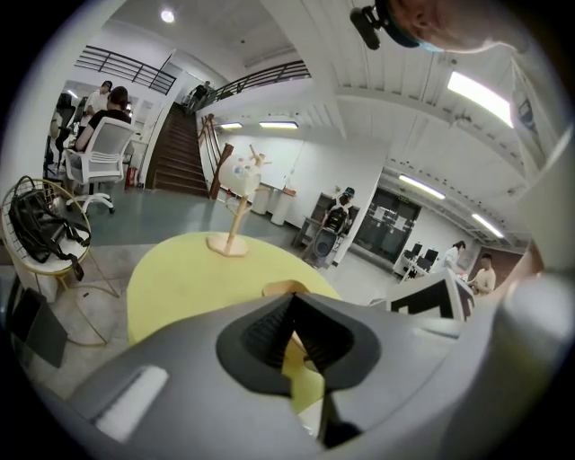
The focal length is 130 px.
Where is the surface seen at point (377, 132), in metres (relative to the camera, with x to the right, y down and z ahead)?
(1.715, -1.853, 2.007)

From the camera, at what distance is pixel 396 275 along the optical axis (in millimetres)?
3807

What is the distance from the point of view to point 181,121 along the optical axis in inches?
101.39

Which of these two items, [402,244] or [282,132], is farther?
[402,244]

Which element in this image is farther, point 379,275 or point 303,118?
point 379,275

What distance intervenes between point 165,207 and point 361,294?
3378 millimetres

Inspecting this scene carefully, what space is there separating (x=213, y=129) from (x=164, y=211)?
2893 millimetres

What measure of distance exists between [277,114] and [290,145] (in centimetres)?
88.3

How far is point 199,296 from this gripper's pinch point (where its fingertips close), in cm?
24.1

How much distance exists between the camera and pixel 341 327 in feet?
0.190

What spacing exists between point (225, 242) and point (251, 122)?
4.570m

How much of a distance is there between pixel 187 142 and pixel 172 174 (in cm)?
138.0

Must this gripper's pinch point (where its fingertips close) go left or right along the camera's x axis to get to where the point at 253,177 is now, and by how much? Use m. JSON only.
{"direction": "left", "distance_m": 0.102}

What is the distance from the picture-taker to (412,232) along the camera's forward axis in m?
3.603

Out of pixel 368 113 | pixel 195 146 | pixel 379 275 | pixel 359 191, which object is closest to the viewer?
pixel 368 113

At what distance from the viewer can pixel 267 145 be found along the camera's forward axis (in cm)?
336.3

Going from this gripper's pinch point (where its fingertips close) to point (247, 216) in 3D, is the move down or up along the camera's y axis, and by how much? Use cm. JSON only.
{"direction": "up", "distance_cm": 30.2}

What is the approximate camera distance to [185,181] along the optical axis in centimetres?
231.2

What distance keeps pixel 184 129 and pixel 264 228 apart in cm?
364.7

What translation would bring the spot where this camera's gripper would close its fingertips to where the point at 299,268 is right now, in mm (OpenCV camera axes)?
(37, 111, 437)

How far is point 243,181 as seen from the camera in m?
0.331

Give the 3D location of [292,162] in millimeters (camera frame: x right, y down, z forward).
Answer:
(90, -1598, 3066)

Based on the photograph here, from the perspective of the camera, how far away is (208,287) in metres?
0.264

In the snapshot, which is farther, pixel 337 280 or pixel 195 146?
pixel 195 146

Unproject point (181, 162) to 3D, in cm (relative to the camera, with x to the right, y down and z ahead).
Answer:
(-231.7, -144.4, 232.1)

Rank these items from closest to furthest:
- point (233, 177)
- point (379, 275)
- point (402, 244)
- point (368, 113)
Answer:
point (233, 177), point (368, 113), point (379, 275), point (402, 244)

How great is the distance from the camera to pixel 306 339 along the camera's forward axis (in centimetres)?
8.6
